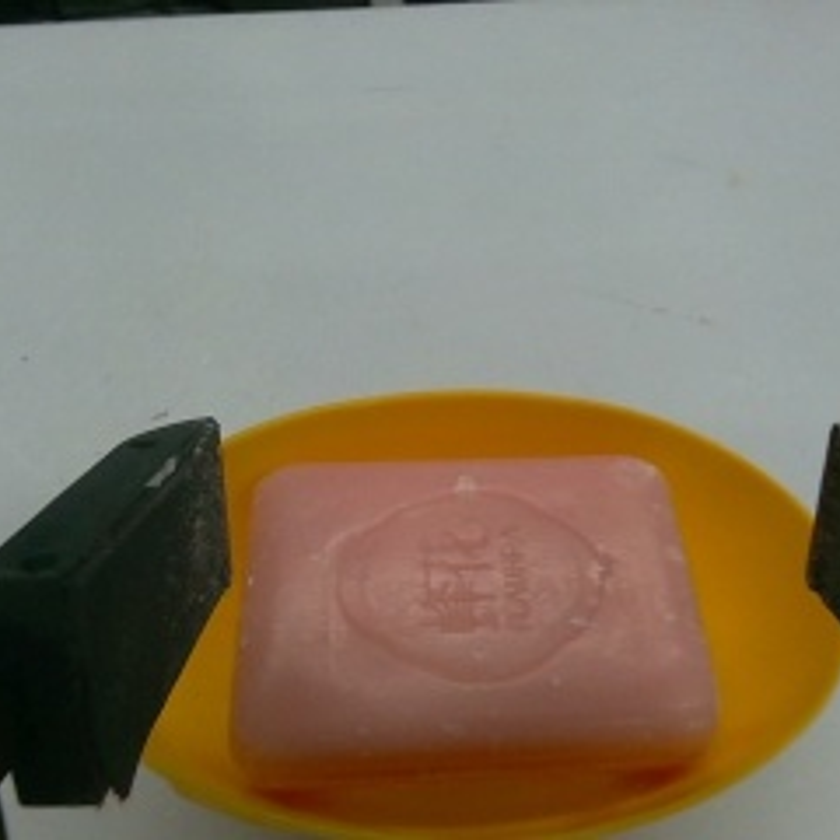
If you stood beside the camera facing the same way as the lens, which side is the shallow orange plastic dish at [775, 638] on, left or right? right
Which side edge of the image is the shallow orange plastic dish at [775, 638] not close to, right or left? left
